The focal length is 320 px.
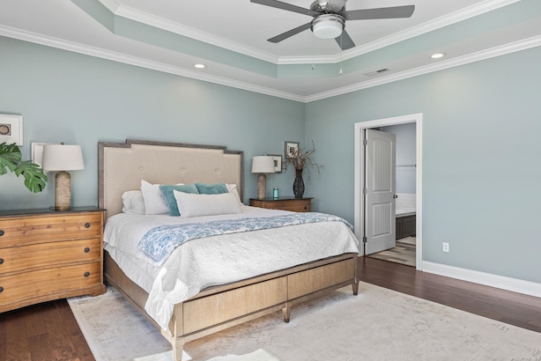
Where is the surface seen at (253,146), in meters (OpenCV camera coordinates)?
(-0.28, -0.55, 5.21)

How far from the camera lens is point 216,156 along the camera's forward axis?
468 centimetres

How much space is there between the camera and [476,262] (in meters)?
3.78

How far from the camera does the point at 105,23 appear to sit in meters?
3.12

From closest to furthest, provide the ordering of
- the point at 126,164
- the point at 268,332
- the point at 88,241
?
the point at 268,332, the point at 88,241, the point at 126,164

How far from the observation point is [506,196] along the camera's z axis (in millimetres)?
3558

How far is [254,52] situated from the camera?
172 inches

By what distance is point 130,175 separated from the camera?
389 centimetres

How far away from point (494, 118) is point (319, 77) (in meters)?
2.22

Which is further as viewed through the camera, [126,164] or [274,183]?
[274,183]

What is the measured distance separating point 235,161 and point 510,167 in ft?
11.3

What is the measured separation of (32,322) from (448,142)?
4.72 meters

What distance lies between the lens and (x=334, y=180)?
5.40 meters

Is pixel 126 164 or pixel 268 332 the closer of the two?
pixel 268 332

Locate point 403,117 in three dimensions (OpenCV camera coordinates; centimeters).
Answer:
(183, -87, 447)

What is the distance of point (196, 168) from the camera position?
4.44m

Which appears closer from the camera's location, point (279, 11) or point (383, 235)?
point (279, 11)

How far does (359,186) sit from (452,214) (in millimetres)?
1386

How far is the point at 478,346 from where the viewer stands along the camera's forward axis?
233cm

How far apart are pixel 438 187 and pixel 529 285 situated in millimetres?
1372

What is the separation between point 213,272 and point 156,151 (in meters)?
2.33

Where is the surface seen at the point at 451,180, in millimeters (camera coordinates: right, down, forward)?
(2245, 6, 4003)

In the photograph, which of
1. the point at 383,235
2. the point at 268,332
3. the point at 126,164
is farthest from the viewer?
the point at 383,235
